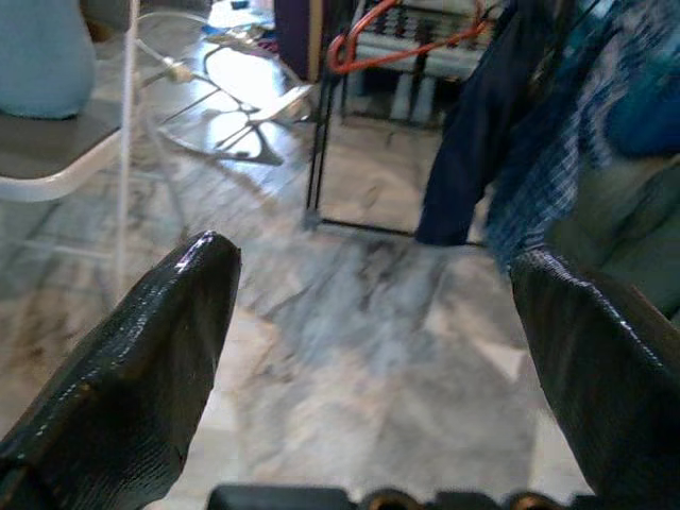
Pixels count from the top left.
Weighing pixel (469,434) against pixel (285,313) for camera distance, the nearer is pixel (469,434).
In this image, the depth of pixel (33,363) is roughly 884 mm.
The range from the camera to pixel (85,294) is 1015 mm.
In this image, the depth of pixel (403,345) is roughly 1010 mm.
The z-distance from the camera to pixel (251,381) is 905 mm.
